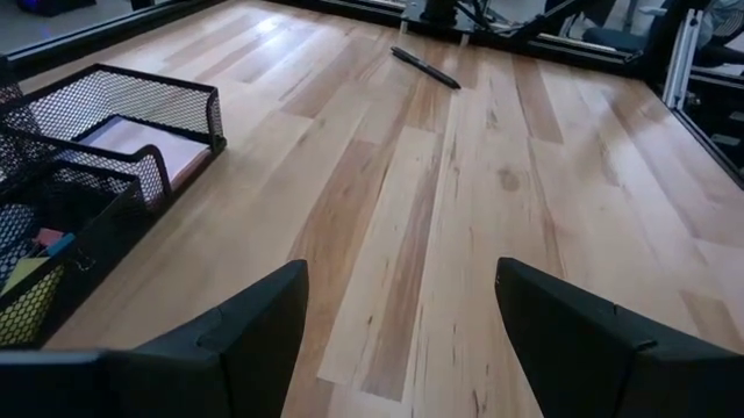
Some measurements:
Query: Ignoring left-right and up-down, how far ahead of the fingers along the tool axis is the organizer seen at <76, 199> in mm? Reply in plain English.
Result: Around 131 mm forward.
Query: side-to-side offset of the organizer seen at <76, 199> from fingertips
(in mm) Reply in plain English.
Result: About 203 mm to the left, I think.
